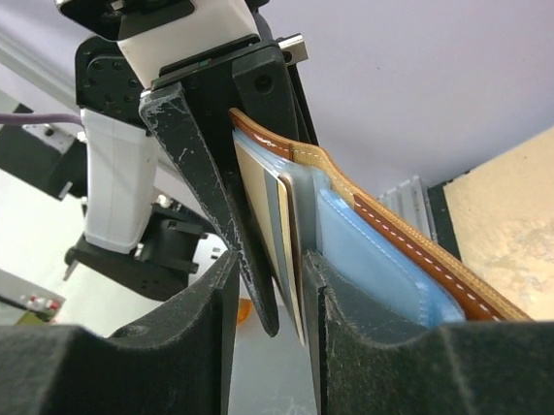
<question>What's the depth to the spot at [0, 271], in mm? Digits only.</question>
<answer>2309</answer>
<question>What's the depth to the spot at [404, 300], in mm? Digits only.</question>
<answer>96</answer>
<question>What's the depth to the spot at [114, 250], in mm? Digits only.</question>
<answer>399</answer>
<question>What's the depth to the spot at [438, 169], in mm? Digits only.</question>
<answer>678</answer>
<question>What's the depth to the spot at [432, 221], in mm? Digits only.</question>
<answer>633</answer>
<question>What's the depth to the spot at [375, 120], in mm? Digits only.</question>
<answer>626</answer>
